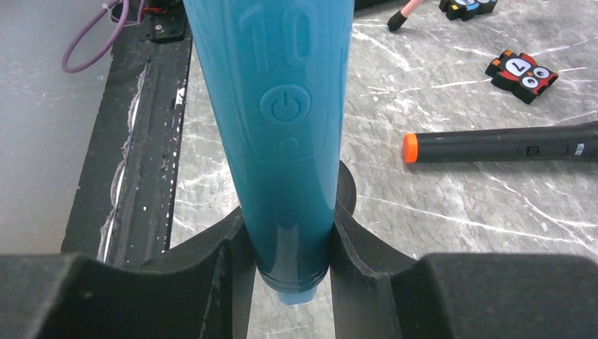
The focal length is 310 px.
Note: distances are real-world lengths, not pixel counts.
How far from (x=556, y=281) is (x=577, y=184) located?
15.62 inches

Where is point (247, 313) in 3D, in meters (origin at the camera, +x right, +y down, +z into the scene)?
(-0.022, 0.055, 0.116)

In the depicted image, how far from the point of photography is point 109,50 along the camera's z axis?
478 mm

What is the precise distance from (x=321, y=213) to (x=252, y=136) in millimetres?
38

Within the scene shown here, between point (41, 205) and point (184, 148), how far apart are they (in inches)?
6.83

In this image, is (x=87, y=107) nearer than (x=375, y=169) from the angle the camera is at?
No

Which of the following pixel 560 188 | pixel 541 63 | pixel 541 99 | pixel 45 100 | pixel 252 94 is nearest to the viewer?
pixel 252 94

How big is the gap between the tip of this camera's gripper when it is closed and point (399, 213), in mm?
207

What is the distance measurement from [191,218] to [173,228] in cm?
2.1

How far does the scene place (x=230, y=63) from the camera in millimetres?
61

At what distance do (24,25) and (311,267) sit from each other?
699mm

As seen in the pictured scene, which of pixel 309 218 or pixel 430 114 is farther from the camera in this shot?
pixel 430 114

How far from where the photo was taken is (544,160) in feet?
1.118

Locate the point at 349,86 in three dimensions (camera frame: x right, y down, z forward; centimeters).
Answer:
(6.1, -11.0, 41.4)

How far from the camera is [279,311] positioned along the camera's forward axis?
0.941 ft

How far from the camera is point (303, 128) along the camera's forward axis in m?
0.072

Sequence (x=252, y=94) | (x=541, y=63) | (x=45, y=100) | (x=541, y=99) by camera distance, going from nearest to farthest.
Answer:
(x=252, y=94) → (x=541, y=99) → (x=541, y=63) → (x=45, y=100)

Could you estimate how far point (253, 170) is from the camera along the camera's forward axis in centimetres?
8.1

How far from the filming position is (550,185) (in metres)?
0.327

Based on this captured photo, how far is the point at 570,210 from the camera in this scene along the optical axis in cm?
31.3

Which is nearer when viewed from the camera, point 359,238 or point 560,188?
point 359,238

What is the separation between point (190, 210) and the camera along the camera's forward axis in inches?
13.47

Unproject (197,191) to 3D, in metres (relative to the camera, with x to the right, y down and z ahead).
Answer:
(-0.123, 0.026, 0.354)

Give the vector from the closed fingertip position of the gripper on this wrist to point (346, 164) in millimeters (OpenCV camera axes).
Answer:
(55, -23, 208)

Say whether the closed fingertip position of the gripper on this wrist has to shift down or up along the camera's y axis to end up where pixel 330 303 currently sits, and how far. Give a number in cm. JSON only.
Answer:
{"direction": "down", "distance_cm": 10.8}

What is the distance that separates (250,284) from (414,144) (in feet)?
0.855

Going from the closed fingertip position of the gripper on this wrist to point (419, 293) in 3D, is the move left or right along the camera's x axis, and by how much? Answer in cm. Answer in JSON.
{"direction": "right", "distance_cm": 2.0}
